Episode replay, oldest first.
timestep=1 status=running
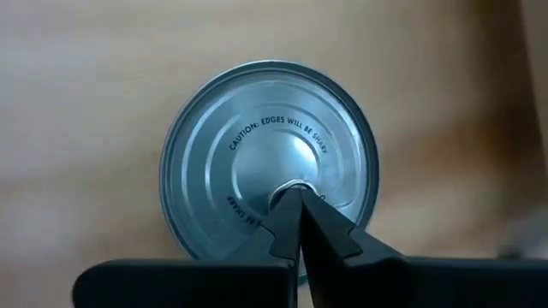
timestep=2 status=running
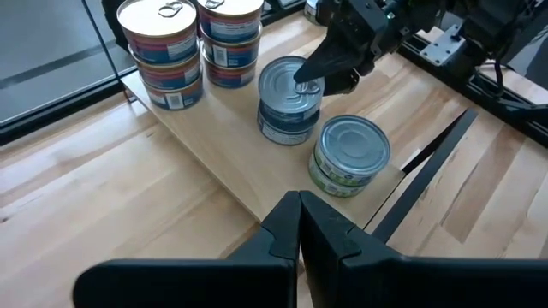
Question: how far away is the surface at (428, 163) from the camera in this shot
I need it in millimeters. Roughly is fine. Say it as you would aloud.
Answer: two hundred thirty-two millimetres

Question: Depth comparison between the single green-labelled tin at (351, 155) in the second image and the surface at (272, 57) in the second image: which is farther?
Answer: the surface at (272, 57) in the second image

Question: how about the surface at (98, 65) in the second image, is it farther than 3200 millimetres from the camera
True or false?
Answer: false

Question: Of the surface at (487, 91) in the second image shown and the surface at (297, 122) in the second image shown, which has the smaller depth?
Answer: the surface at (297, 122) in the second image shown

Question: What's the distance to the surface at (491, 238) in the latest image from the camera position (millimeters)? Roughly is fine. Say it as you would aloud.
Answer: four hundred one millimetres

